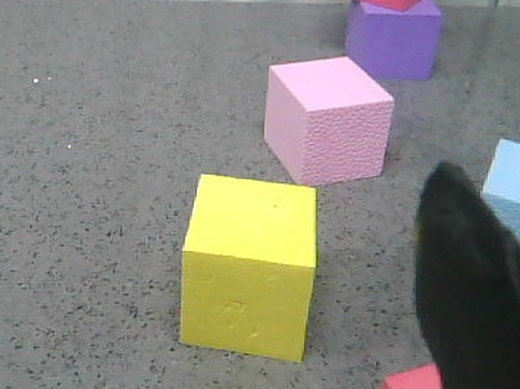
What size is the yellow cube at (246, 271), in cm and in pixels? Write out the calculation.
True size ≈ 8.3 cm
Edges: (236, 350), (259, 181)
Apparent size = √((259 − 236)² + (350 − 181)²) = 171 px
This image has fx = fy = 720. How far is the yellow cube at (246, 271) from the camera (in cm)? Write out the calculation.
Depth = focal length × true size ÷ apparent size = 720 × 8.3 ÷ 171 = 34.9 cm
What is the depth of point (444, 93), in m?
0.59
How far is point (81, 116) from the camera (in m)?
0.55
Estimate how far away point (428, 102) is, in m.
0.57
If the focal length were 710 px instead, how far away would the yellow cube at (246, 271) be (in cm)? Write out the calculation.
Depth = focal length × true size ÷ apparent size = 710 × 8.3 ÷ 171 = 34.5 cm
